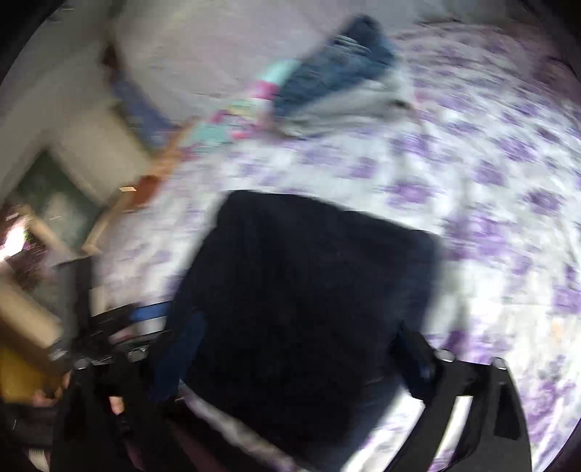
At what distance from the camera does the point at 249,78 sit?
75.1 cm

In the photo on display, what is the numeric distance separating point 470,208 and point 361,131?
0.229 m

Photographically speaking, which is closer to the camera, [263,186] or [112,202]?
[263,186]

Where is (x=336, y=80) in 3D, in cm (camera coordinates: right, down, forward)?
(7.0, -26.6, 27.7)

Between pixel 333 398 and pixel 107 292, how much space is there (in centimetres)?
71.6

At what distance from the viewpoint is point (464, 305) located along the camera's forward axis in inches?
4.85

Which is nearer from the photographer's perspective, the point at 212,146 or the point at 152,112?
the point at 212,146

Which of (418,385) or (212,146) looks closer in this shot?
(418,385)

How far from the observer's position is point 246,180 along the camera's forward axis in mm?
416

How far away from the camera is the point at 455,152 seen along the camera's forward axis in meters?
0.203

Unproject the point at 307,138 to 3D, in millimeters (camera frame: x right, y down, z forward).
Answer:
(30, -212, 399)

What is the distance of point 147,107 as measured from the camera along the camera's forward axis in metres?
1.099

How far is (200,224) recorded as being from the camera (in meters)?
0.391

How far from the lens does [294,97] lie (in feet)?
1.077

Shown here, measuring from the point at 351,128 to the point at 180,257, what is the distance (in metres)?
0.373

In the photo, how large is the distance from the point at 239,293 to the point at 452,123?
36.1 cm

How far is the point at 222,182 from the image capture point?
46.2 cm
